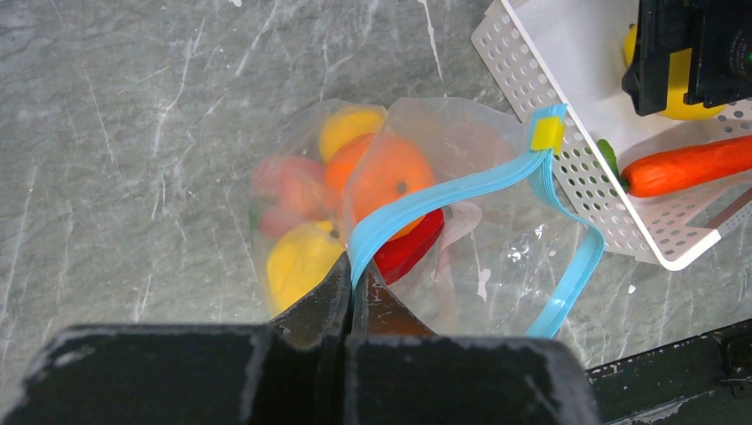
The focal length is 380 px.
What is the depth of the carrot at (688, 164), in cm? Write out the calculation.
Real span ~ 3.7 cm
Edge pixels: (684, 148), (694, 185)
Apparent span = sqrt((694 - 684)**2 + (185 - 148)**2) = 38 px
Distance = focal length * real span / apparent span = 380 * 3.7 / 38 = 37.0 cm
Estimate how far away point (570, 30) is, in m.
0.41
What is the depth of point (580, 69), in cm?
40.7
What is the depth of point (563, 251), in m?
0.41
